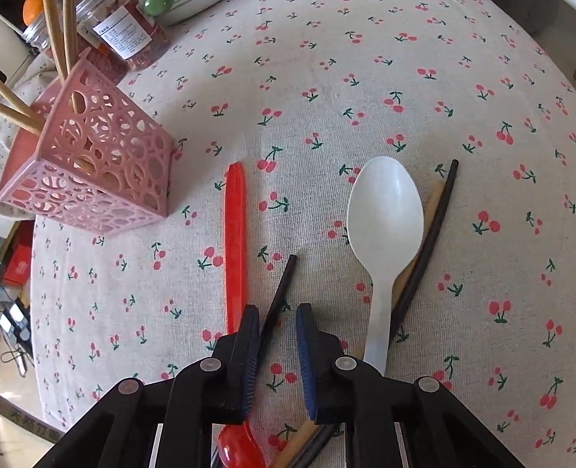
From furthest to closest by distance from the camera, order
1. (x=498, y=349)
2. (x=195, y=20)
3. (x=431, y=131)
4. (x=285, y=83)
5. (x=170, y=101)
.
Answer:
(x=195, y=20) > (x=170, y=101) > (x=285, y=83) > (x=431, y=131) > (x=498, y=349)

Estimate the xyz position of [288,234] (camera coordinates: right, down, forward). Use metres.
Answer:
(0.000, 0.000, 0.139)

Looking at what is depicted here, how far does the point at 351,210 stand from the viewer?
122 millimetres

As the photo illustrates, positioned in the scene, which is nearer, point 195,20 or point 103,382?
point 103,382

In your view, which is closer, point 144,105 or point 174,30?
point 144,105

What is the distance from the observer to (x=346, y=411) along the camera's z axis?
0.213ft

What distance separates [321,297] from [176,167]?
0.426 feet

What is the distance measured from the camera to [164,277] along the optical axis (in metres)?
0.15

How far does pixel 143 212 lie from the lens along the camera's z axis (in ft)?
0.48

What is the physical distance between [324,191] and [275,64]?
0.12 m

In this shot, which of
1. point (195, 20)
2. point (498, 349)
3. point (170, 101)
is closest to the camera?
point (498, 349)

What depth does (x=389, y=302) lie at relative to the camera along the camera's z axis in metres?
0.10

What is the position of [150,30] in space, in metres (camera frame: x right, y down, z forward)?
(-0.140, -0.215, 0.197)

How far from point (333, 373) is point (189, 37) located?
0.32 meters

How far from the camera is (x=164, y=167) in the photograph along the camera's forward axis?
16.7 centimetres

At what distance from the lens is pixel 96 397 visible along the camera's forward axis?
0.14 m

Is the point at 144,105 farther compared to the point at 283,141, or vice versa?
the point at 144,105

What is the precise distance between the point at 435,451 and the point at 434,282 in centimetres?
8.4

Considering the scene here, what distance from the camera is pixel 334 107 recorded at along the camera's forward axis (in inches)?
6.03

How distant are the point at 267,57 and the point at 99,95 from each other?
5.07 inches

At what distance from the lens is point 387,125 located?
141mm

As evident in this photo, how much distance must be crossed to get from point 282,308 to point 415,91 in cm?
15.3

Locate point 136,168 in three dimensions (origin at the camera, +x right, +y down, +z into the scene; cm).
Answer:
(-8.9, -4.0, 13.9)
